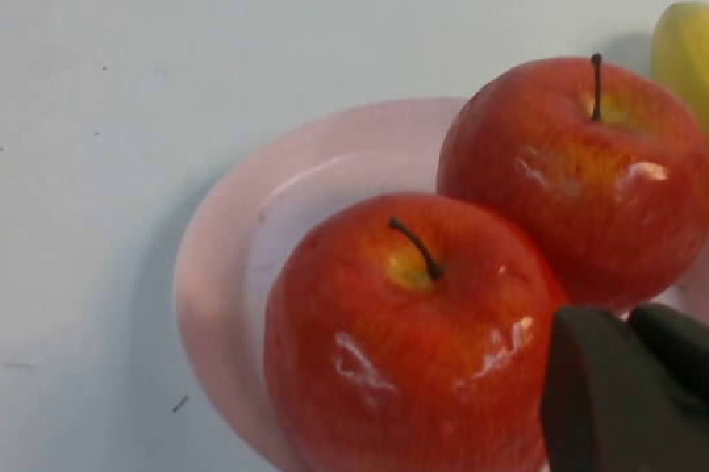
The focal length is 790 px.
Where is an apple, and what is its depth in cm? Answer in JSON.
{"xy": [580, 149], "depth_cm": 21.1}
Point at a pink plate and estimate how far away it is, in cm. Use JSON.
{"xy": [353, 155], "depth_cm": 32.1}
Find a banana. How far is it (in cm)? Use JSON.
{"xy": [695, 33], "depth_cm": 32.6}
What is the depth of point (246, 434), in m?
0.226
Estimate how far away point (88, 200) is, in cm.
32.1
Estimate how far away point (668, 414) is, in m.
0.080
